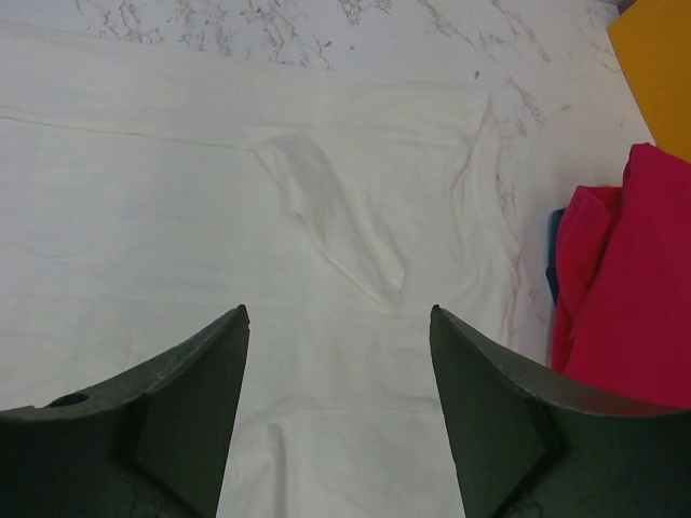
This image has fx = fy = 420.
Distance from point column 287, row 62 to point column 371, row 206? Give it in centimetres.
Around 17.7 cm.
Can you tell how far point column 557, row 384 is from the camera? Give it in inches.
Around 3.2 in.
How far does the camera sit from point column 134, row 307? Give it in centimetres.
Around 31.1 cm.
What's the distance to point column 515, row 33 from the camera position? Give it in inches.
Around 20.0 in.
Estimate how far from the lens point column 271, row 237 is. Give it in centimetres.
Around 35.1 cm.
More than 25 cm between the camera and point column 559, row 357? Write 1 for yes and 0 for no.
1
